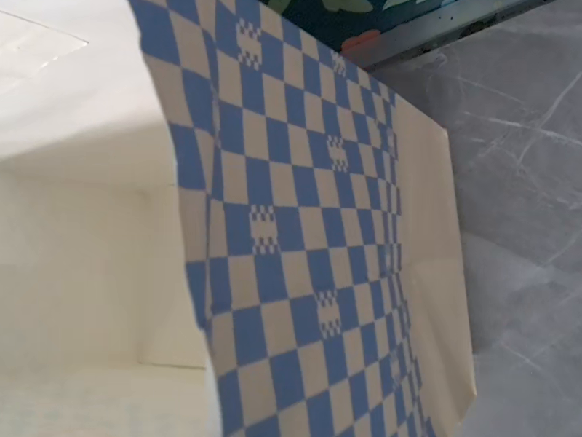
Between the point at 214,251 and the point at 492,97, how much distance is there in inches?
12.30

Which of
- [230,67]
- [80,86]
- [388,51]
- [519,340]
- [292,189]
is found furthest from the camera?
[388,51]

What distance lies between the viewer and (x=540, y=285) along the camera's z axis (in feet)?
1.10

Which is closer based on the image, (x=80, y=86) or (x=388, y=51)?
(x=80, y=86)

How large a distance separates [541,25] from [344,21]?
13.1 centimetres

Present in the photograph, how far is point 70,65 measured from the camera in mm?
169

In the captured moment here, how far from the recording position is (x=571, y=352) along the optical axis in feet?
1.07

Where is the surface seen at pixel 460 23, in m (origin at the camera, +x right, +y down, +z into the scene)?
(0.123, -0.139, 0.390)

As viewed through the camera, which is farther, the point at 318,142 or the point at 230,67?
the point at 318,142

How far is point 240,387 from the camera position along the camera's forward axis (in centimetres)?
10.1

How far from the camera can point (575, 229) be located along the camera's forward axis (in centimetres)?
33.4

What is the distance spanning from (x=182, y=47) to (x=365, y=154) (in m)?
0.11

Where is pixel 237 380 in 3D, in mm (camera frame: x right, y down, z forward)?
(-11, 31, 101)

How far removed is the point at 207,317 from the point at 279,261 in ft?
0.12

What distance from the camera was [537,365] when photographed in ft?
1.09

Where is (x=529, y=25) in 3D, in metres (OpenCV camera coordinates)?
(0.157, -0.124, 0.359)

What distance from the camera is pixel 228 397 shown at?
9.7 cm

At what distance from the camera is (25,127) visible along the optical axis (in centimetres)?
22.3

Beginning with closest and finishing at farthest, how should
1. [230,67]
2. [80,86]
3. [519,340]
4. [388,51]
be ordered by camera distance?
[230,67] → [80,86] → [519,340] → [388,51]

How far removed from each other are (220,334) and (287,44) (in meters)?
0.09

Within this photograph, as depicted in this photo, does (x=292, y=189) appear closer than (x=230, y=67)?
No

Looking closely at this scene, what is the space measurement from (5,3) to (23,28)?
11mm

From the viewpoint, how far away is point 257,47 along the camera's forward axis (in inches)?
5.40
